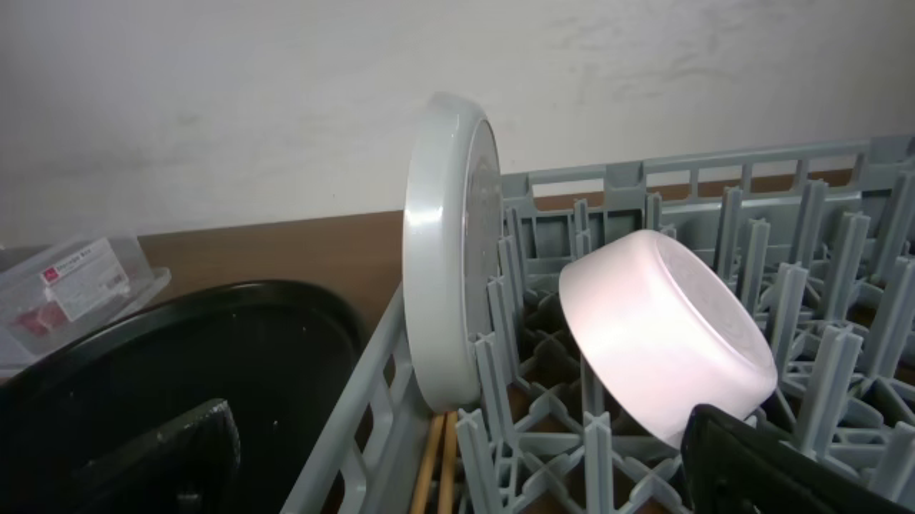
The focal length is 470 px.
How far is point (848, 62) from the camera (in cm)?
49.6
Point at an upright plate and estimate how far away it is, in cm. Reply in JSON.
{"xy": [451, 243], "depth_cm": 21.2}
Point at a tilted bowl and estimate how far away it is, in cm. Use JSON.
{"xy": [665, 336], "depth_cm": 20.6}
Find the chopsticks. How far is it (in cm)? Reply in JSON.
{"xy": [429, 459], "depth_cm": 26.9}
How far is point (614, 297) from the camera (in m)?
0.22
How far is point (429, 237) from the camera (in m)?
0.21
